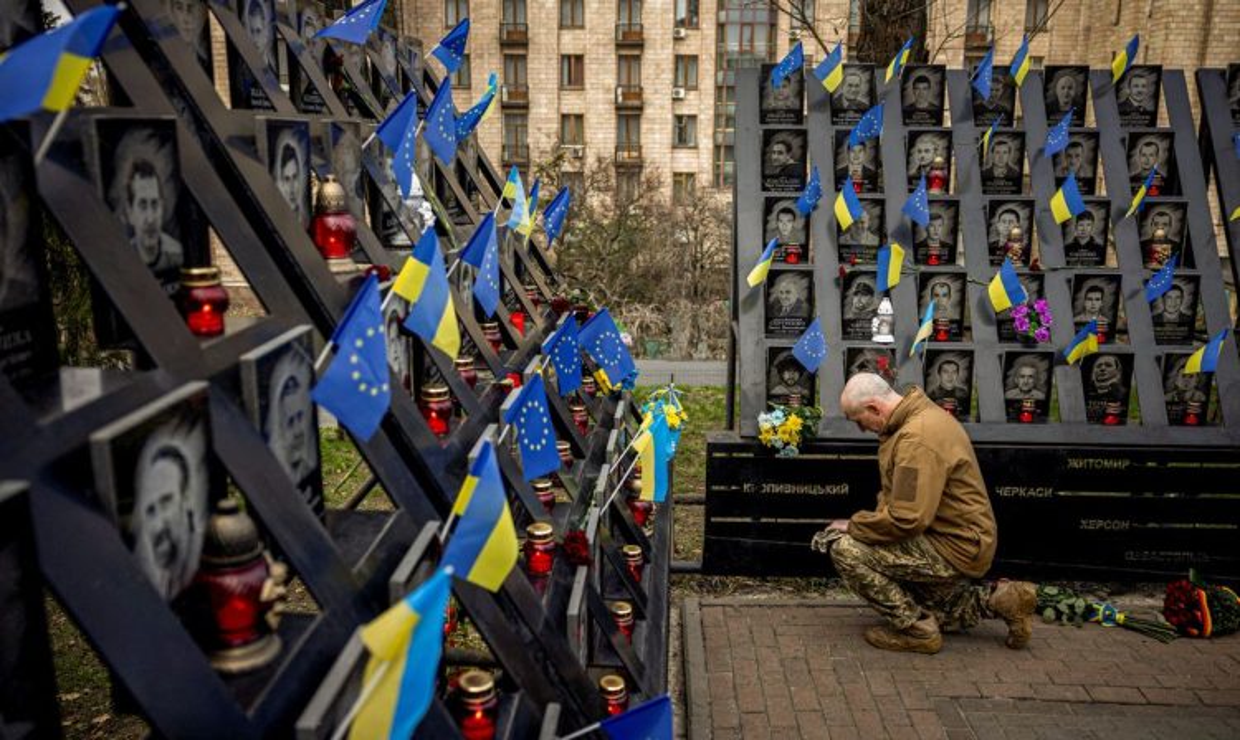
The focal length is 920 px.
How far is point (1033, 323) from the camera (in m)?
6.39
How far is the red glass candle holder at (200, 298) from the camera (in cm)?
222.7
